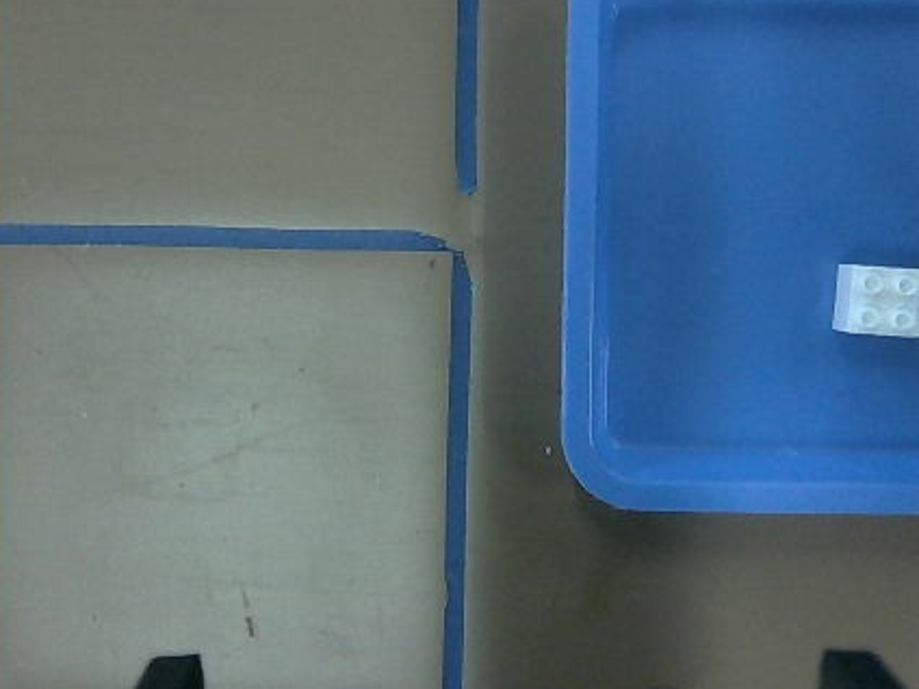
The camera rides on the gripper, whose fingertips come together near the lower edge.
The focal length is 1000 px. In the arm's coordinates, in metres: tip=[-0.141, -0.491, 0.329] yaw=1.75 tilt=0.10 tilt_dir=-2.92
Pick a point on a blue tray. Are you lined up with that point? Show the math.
Blue tray: at (803, 102)
Going straight down, the gripper lands at: (473, 409)
Offset right in the picture ≈ 0.163 m
Offset up in the picture ≈ 0.148 m
Picture right, in the arm's axes = (cos(yaw), sin(yaw)) = (cos(1.75), sin(1.75)) = (-0.178, 0.984)
Picture up, in the arm's axes = (-sin(yaw), cos(yaw)) = (-0.984, -0.178)
Move = offset right · picture right + offset up · picture up = 0.163 · (-0.178, 0.984) + 0.148 · (-0.984, -0.178) = (-0.175, 0.134) m
New position = tip + move = (-0.141, -0.491) + (-0.175, 0.134) = (-0.316, -0.357) m
Distance to move = √((-0.175)² + 0.134²) = 0.220 m
Lined up (within 0.02 m)? 0.220 ≥ 0.02, so no
